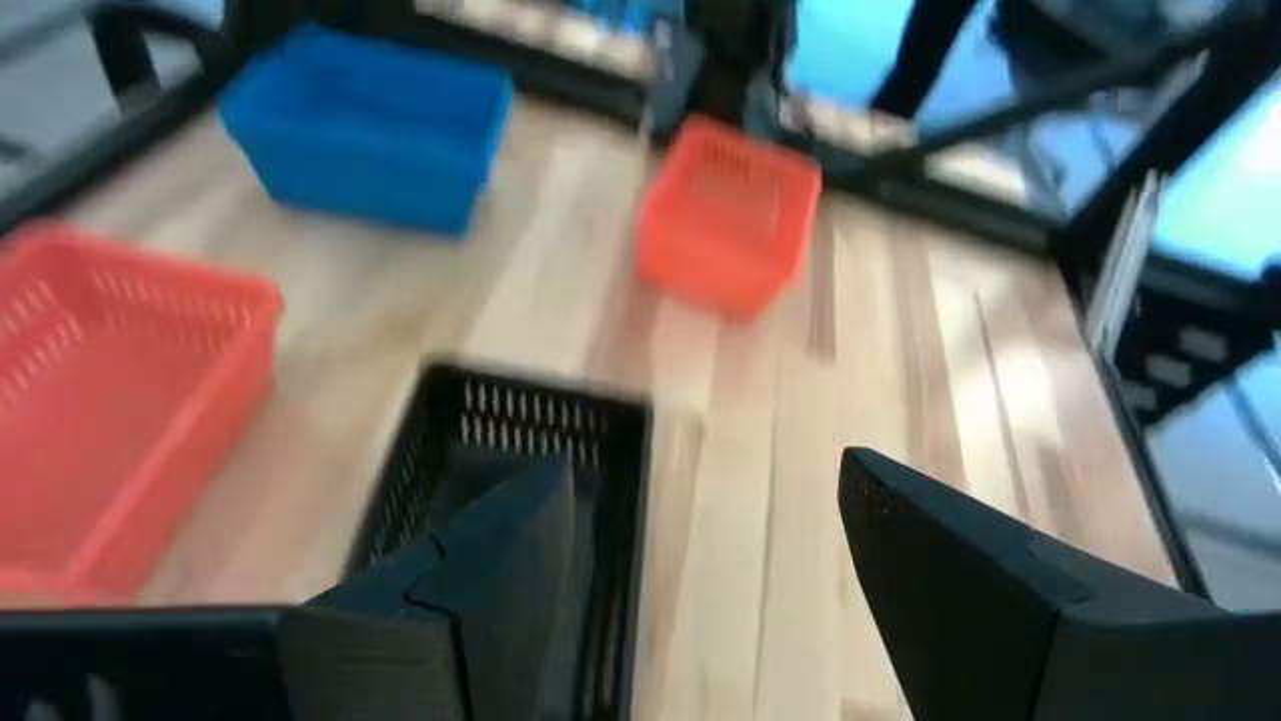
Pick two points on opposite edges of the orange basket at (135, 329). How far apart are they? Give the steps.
Actual size ≈ 15.3 cm
Edge pixels: (141, 251), (141, 585)
Size in pixels = 585 - 251 = 334 px
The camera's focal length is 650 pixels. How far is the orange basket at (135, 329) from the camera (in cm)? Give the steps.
Depth = focal length · actual size / size in pixels = 650 · 15.3 / 334 = 29.8 cm
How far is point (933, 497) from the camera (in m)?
0.084
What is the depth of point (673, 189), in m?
0.501
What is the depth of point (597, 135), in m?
0.573
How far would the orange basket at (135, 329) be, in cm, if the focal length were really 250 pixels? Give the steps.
Depth = focal length · actual size / size in pixels = 250 · 15.3 / 334 = 11.5 cm
